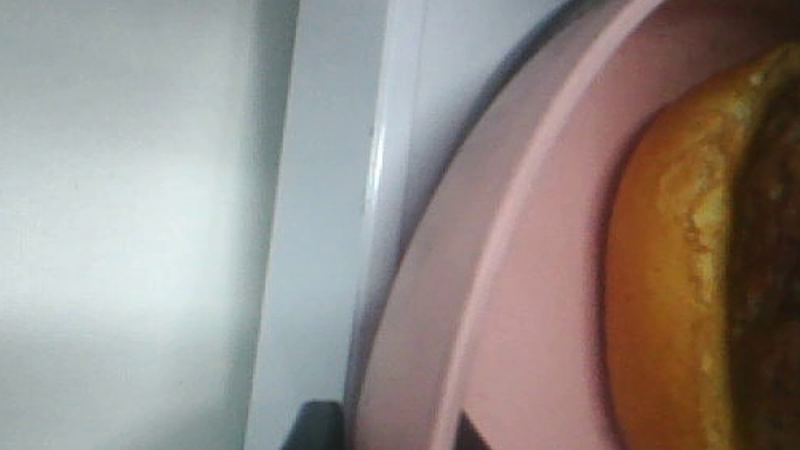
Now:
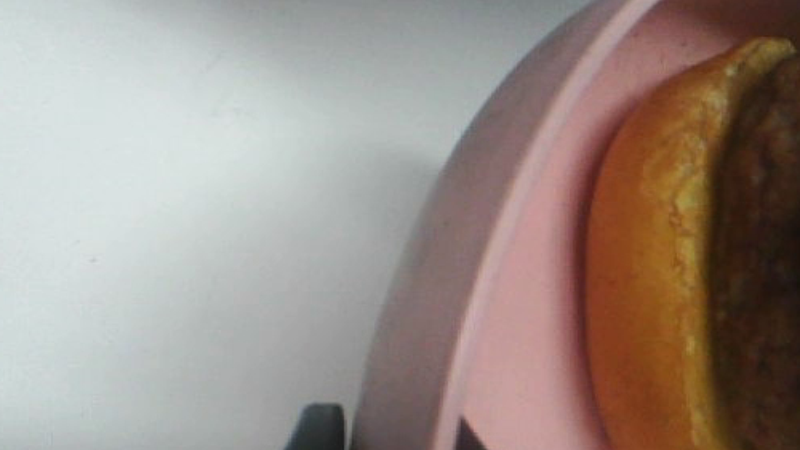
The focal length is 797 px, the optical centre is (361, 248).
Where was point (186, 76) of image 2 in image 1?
out of view
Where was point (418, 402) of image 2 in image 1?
moved
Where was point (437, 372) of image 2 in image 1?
moved
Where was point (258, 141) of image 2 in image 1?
out of view
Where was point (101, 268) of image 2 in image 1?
out of view
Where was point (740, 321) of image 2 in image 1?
moved
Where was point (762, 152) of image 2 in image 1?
moved
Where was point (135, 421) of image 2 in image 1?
out of view
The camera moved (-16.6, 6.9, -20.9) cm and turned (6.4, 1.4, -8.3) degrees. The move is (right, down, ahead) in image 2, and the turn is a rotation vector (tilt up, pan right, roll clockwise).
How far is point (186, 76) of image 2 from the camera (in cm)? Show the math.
Same point in image 1: out of view, so can't triangulate
Estimated depth ≈ 21.7 cm
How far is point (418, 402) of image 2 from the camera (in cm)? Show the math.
Same point in image 1: it moved, so can't triangulate
Estimated depth ≈ 9.0 cm
